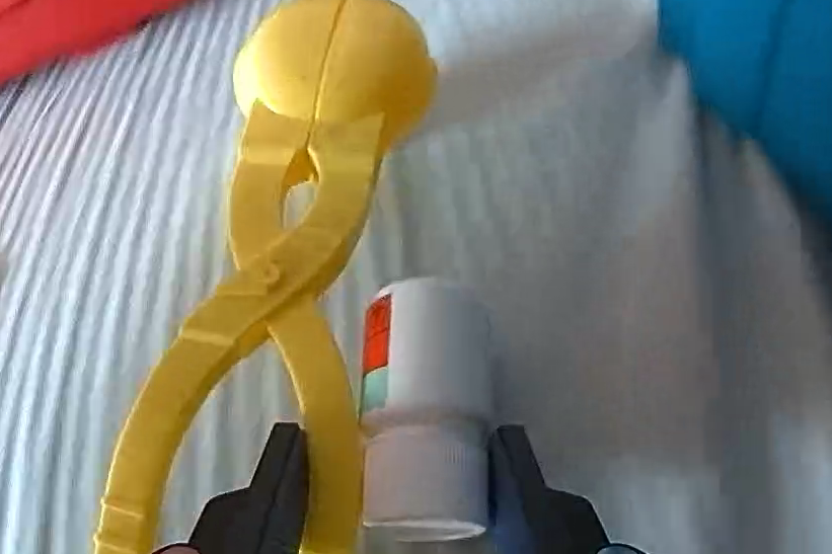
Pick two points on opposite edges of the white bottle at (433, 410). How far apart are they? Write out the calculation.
Physical size ≈ 2.5 cm
Endpoints: (361, 410), (497, 410)
Apparent size = 497 - 361 = 136 px
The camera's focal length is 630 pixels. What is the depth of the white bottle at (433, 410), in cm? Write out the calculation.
Depth = focal length * physical size / apparent size = 630 * 2.5 / 136 = 11.6 cm
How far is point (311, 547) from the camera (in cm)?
9.8
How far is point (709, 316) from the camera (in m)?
0.127
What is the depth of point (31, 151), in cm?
21.2
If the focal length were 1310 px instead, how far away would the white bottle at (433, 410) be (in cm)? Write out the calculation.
Depth = focal length * physical size / apparent size = 1310 * 2.5 / 136 = 24.1 cm
